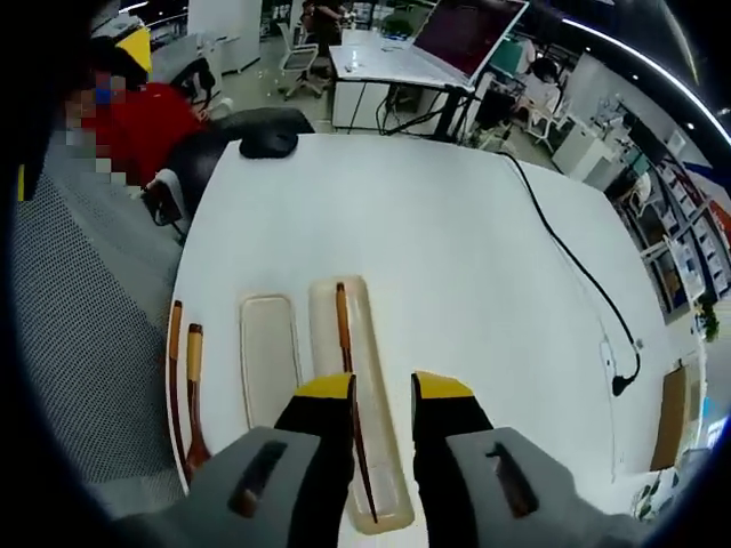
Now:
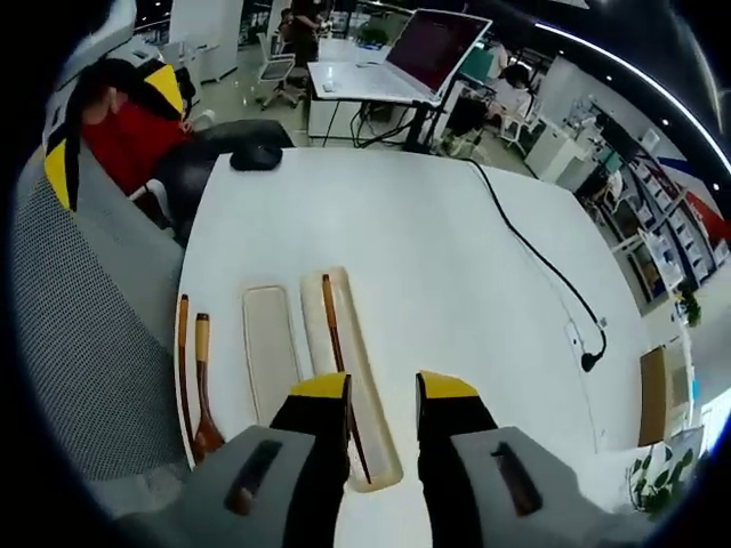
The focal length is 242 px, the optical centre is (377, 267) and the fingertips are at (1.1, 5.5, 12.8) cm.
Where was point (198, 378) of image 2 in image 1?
[189, 399]
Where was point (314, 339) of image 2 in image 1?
[322, 360]
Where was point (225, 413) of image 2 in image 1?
[218, 438]
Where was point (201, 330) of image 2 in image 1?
[193, 344]
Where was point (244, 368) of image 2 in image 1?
[240, 394]
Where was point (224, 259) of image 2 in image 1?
[224, 261]
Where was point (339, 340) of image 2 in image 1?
[352, 360]
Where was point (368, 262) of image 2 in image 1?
[388, 265]
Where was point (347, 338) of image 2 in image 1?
[361, 359]
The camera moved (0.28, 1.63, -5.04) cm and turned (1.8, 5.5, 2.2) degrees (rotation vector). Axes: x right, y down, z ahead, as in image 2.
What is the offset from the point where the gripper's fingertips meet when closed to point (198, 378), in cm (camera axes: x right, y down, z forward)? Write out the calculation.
Match in image 1: (189, 399)
Lens distortion: too large to triangulate
Depth by eye ≈ 17.6 cm
Right of the camera ≈ -18.4 cm
Down from the camera ≈ 11.4 cm
From the fingertips = (right, down, depth) - fingertips = (-18.4, 11.4, 17.6) - (1.1, 5.5, 12.8) = (-19.5, 5.9, 4.8) cm
Would closing now pinch that exact spot? no
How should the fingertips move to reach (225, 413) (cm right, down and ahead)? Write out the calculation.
Match in image 1: (218, 438)
Lens distortion: too large to triangulate
Depth by eye ≈ 17.0 cm
Right of the camera ≈ -15.0 cm
Down from the camera ≈ 14.4 cm
From the fingertips = (right, down, depth) - fingertips = (-15.0, 14.4, 17.0) - (1.1, 5.5, 12.8) = (-16.1, 8.9, 4.2) cm
Would closing now pinch that exact spot? no
